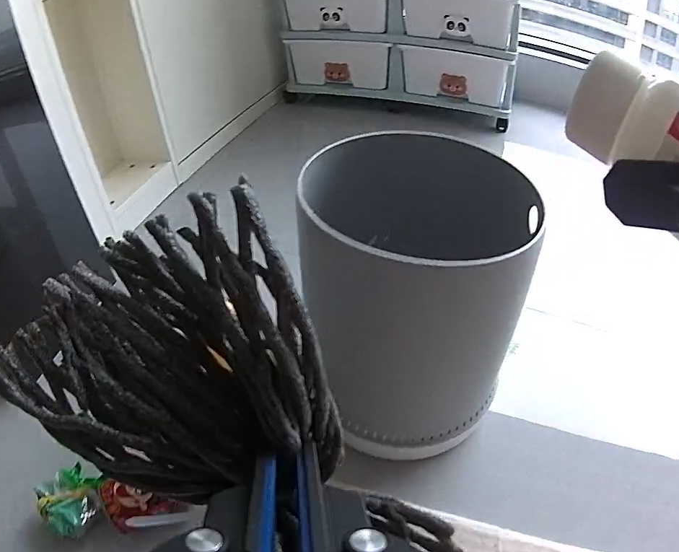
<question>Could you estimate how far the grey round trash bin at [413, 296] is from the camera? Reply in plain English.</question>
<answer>The grey round trash bin at [413, 296] sits 0.312 meters from the camera.</answer>
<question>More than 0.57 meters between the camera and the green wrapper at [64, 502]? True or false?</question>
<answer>false</answer>
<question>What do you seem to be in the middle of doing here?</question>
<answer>I seem to be tidying up the floor, holding a bundle of dark, stringy strands near an open bin.</answer>
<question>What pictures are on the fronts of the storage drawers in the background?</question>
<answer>Cartoon panda and brown bear faces</answer>
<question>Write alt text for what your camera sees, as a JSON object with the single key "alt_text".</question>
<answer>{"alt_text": "A gripper holds a bundle of dark, stringy strands beside an open grey bin, with colourful wrappers on the floor and white drawers in the background."}</answer>
